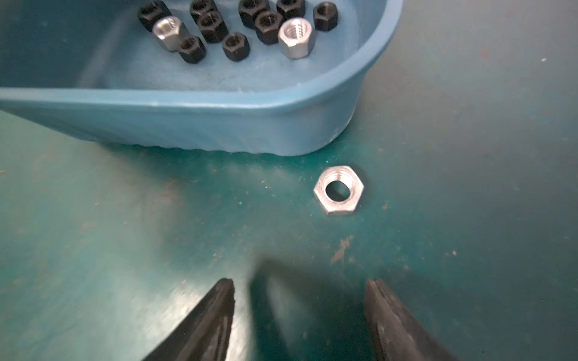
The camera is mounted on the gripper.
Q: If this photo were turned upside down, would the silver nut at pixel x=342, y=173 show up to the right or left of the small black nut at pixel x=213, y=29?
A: left
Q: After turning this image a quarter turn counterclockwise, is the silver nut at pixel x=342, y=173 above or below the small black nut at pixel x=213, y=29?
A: above
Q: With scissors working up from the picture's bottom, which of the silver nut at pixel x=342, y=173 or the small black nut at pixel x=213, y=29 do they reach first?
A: the silver nut
